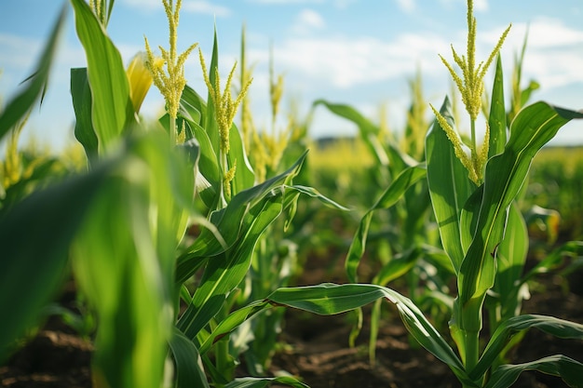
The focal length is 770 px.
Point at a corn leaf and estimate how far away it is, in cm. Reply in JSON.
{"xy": [366, 296], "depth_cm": 169.8}
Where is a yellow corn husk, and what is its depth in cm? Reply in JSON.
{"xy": [140, 78], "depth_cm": 166.0}
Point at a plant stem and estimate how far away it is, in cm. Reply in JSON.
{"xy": [472, 349], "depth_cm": 180.7}
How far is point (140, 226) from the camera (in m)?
1.079
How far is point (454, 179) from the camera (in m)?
1.936
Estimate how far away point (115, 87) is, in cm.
158.5
